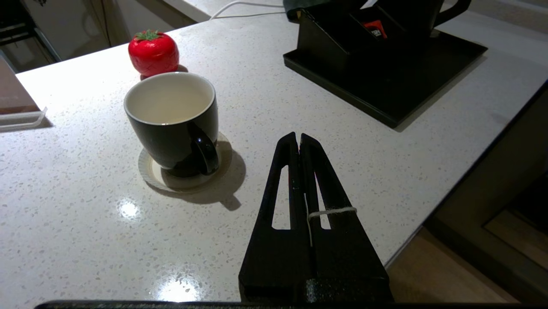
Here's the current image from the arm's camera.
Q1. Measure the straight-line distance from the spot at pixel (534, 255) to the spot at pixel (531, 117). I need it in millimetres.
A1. about 493 mm

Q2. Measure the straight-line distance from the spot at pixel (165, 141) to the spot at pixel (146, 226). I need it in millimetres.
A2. about 95 mm

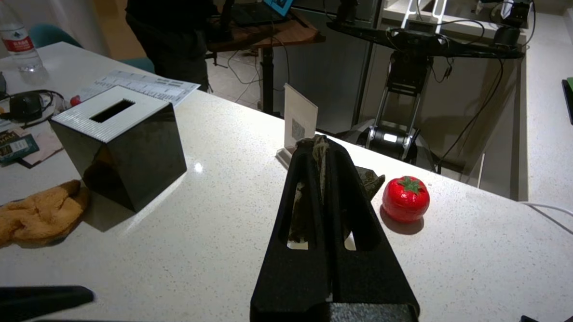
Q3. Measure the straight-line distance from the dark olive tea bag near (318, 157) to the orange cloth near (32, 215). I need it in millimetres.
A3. about 567 mm

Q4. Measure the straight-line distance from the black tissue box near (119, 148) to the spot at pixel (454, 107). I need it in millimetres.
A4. about 1652 mm

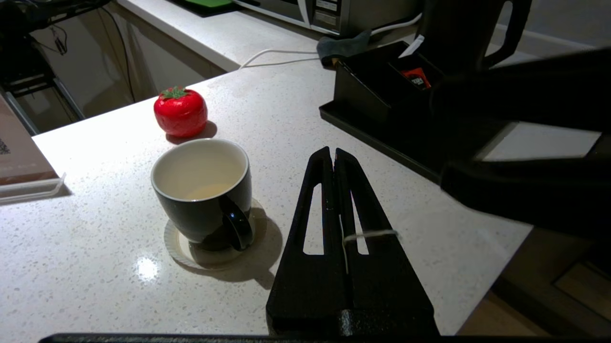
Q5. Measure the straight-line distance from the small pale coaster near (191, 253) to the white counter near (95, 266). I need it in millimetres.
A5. about 100 mm

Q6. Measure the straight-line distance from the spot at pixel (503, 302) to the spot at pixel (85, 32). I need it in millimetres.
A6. about 2047 mm

